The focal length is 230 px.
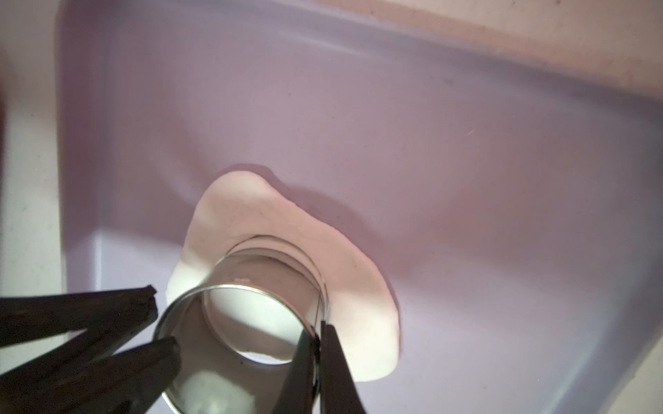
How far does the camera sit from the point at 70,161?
0.13 metres

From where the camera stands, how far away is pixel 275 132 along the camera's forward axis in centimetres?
11.0

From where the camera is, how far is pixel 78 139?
0.406 feet

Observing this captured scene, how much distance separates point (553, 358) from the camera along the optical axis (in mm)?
116

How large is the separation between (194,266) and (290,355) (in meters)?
0.07

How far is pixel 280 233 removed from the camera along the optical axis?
120 millimetres

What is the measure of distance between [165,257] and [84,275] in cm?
6.0

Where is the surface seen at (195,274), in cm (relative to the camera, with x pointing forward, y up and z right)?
(13.2, -3.6, -7.1)

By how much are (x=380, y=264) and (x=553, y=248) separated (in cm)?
7.7

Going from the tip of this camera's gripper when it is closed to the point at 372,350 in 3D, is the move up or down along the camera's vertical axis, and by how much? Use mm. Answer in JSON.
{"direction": "down", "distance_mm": 24}

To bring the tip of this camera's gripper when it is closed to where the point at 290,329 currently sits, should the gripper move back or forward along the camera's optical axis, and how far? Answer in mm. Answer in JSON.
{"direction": "forward", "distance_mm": 28}

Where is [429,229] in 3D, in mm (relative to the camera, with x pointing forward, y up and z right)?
(111, -10, 52)

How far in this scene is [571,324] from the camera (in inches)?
4.38

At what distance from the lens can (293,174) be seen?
0.11m

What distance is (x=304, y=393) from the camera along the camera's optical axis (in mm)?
62

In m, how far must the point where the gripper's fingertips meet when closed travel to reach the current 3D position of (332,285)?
0.03

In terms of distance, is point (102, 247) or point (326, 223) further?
point (102, 247)

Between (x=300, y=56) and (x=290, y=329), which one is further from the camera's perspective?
(x=290, y=329)

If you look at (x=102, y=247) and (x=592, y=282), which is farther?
(x=102, y=247)

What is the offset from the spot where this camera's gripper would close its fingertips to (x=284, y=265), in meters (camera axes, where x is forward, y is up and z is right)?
(0.016, 0.025, -0.018)

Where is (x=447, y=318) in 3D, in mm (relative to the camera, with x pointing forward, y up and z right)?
(119, -54, 65)

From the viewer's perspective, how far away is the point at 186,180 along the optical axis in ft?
0.40

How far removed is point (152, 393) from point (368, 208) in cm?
11.7

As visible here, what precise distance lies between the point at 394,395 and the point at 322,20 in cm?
18.3

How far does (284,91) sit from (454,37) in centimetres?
7.3
